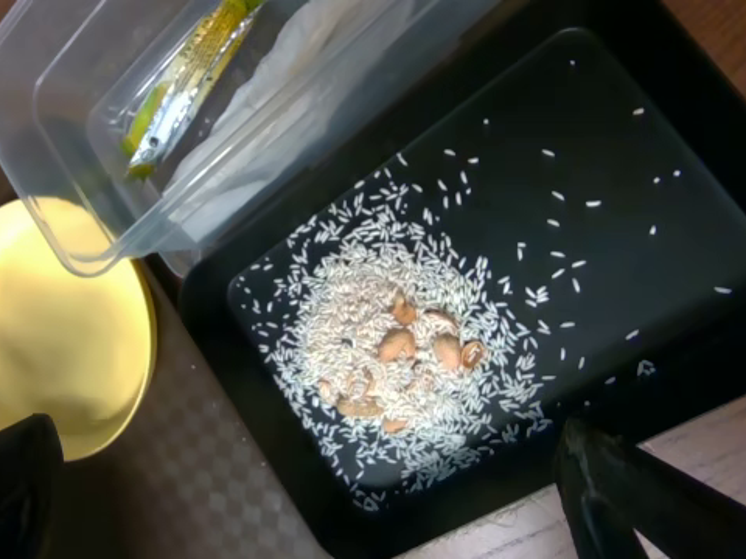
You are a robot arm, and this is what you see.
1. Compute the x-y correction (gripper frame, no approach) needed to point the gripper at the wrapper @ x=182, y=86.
6.9 cm left, 5.2 cm up
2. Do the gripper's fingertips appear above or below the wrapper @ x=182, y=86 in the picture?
below
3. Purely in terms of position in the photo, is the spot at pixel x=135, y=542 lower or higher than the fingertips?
lower
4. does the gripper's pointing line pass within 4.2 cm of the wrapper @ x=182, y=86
no
